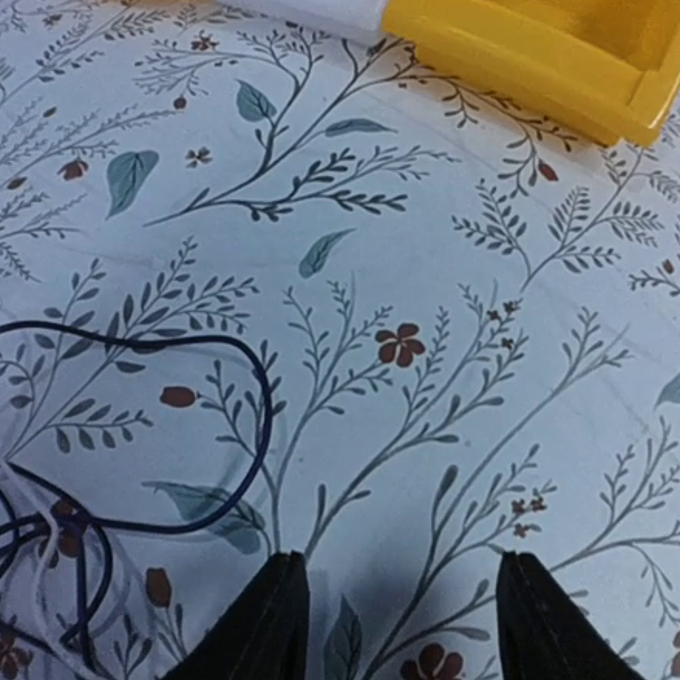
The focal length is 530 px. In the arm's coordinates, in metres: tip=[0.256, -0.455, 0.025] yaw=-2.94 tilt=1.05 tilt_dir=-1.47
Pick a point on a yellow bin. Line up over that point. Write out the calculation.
Yellow bin: pixel (555, 39)
Where the gripper would land: (387, 583)
Offset right in the image ≈ 0.055 m
Offset up in the image ≈ 0.179 m
Image right, in the arm's axes = (cos(yaw), sin(yaw)) = (cos(-2.94), sin(-2.94)) = (-0.980, -0.200)
Image up, in the arm's axes = (-sin(yaw), cos(yaw)) = (0.200, -0.980)
Move = offset right × image right + offset up × image up = 0.055 × (-0.980, -0.200) + 0.179 × (0.200, -0.980) = (-0.018, -0.186) m
Goal = tip + move = (0.256, -0.455) + (-0.018, -0.186) = (0.238, -0.641) m
Distance to move = √((-0.018)² + (-0.186)²) = 0.187 m
Lined up before the move (within 0.02 m)? 0.187 ≥ 0.02, so no
